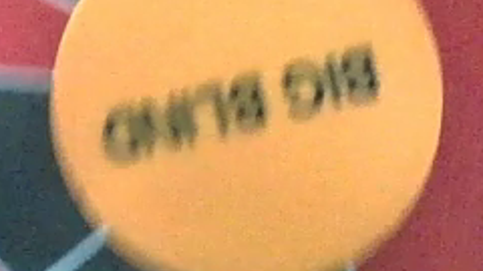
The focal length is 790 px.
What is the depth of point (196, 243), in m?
0.102
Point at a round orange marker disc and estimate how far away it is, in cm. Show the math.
Pixel: (246, 77)
Endpoints: (53, 97), (441, 97)
Apparent size = 441 - 53 = 388 px
Physical size ≈ 4.8 cm
Depth = focal length * physical size / apparent size = 790 * 4.8 / 388 = 9.8 cm
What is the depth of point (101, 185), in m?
0.102
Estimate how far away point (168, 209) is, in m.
0.101
